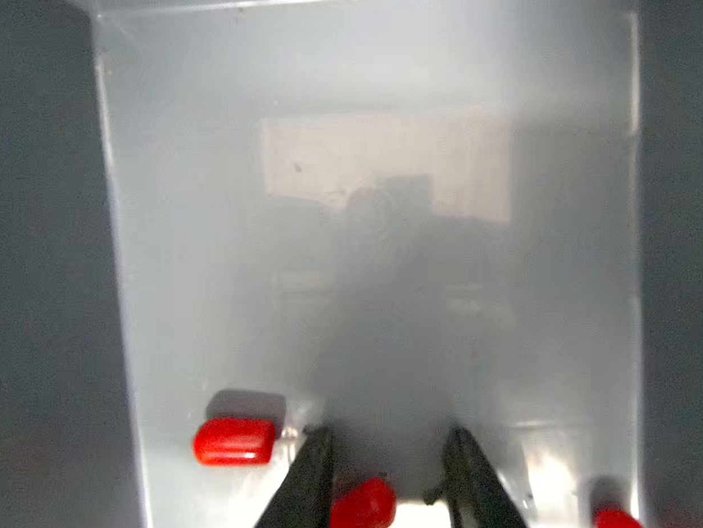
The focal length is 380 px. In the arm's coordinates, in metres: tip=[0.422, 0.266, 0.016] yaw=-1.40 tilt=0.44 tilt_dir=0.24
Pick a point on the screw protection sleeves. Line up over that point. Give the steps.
Screw protection sleeves: at (359, 512)
Going straight down, the gripper lands at: (396, 452)
Gap right in the image: about -0.009 m
Gap up in the image: about -0.012 m
Image right, in the arm's axes = (cos(yaw), sin(yaw)) = (cos(-1.40), sin(-1.40)) = (0.170, -0.985)
Image up, in the arm's axes = (-sin(yaw), cos(yaw)) = (0.985, 0.170)
Move = gap right * image right + gap up * image up = -0.009 * (0.170, -0.985) + (-0.012) * (0.985, 0.170) = (-0.013, 0.007) m
New position = tip + move = (0.422, 0.266) + (-0.013, 0.007) = (0.409, 0.273) m
Distance to move = sqrt((-0.013)^2 + 0.007^2) = 0.015 m
Lined up already (within 0.02 m)? 0.015 < 0.02, so yes
